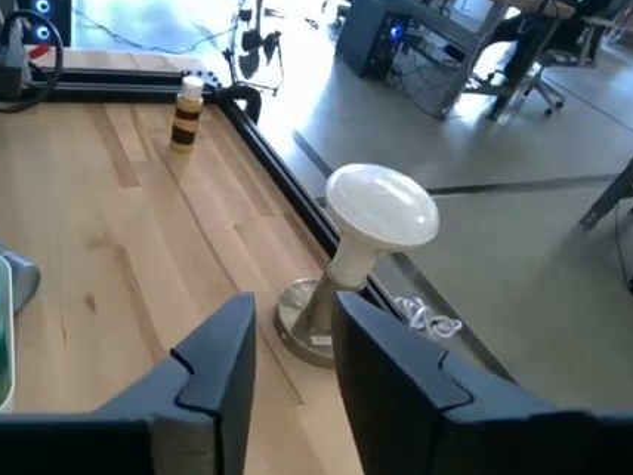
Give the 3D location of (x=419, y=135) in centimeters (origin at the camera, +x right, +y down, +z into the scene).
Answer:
(63.7, -64.4, 313.7)

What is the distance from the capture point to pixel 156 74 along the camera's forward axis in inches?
29.23

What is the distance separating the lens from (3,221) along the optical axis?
45.3 centimetres

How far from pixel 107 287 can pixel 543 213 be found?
9.137 ft

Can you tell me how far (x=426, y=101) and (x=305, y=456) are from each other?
3.458 meters

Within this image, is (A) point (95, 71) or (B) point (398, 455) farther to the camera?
(A) point (95, 71)

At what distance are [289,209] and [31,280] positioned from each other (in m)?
0.329

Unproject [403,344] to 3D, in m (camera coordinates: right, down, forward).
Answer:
(0.014, 0.017, 0.081)

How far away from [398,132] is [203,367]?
3.127 metres

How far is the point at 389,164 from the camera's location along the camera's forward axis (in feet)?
8.908

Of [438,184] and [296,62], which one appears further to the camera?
[296,62]

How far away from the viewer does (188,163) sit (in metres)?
0.630

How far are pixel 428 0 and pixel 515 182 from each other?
1458 mm

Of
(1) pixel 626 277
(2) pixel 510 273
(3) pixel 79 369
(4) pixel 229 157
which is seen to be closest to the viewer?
(3) pixel 79 369

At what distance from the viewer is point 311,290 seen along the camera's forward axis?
501 millimetres

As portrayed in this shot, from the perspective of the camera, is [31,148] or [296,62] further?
[296,62]

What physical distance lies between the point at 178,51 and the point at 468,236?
6.823 ft

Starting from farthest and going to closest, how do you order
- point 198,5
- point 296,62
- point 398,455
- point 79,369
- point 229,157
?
point 198,5, point 296,62, point 229,157, point 79,369, point 398,455

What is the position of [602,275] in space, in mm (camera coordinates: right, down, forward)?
(1376, 186, 2508)

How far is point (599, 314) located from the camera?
7.391 ft

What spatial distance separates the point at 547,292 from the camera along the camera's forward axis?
2257 mm

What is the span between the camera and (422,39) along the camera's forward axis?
3608 millimetres

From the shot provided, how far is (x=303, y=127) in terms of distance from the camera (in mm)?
2728
